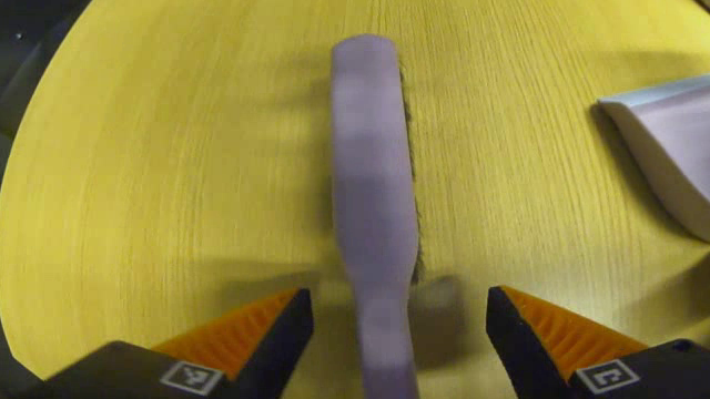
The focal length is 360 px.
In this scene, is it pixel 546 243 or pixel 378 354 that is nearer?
pixel 378 354

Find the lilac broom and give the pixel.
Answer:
(374, 196)

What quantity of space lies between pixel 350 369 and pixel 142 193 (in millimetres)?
188

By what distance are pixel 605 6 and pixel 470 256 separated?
272 millimetres

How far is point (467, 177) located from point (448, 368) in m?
0.120

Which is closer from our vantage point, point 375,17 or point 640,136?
point 640,136

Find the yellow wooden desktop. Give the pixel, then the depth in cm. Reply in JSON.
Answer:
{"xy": [190, 120], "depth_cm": 23.5}

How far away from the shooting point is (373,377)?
127mm

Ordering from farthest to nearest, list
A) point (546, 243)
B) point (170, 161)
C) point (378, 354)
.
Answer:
1. point (170, 161)
2. point (546, 243)
3. point (378, 354)

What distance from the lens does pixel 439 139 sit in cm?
20.0

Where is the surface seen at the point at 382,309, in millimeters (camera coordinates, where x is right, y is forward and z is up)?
(10, 140, -52)

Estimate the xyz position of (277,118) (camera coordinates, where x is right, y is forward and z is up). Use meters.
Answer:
(-0.051, 0.222, 0.059)

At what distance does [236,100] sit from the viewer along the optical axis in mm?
233

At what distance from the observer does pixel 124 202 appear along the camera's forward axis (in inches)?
8.89

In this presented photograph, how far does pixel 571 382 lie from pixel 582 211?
0.441 feet

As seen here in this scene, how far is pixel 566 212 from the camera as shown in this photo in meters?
0.174

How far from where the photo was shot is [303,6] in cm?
25.2

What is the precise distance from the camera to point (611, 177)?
174 millimetres

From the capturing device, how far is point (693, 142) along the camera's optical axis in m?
0.160
